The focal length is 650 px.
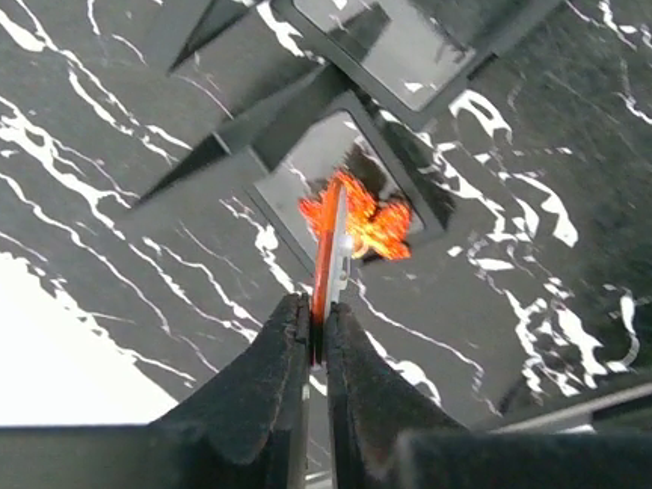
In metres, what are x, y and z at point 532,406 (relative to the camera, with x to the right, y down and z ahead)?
(0.098, 0.077, 0.309)

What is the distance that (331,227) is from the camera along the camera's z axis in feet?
0.445

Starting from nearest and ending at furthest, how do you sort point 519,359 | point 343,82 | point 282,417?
point 282,417, point 343,82, point 519,359

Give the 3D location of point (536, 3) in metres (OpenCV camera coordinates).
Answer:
(0.063, -0.072, 0.193)

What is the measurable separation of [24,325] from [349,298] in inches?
8.94

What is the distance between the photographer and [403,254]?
261 millimetres

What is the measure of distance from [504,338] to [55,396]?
0.286 meters

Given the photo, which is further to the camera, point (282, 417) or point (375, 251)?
point (375, 251)

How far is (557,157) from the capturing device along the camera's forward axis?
228 millimetres

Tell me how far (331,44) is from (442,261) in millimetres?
104

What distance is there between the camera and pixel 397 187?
0.247 m

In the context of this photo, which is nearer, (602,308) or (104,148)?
(602,308)

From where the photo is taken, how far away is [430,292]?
0.286 m

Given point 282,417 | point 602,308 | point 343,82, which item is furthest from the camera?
point 602,308

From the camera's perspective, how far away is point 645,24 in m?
0.192

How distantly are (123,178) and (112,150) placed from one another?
0.61 inches

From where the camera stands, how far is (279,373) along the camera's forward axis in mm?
98

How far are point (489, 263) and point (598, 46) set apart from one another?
9.7 cm

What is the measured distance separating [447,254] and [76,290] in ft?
0.742

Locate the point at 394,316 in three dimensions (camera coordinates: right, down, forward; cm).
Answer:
(3.2, 3.3, 30.3)

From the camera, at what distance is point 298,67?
241 mm

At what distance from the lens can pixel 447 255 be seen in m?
0.271

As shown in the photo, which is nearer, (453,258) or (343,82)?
(343,82)
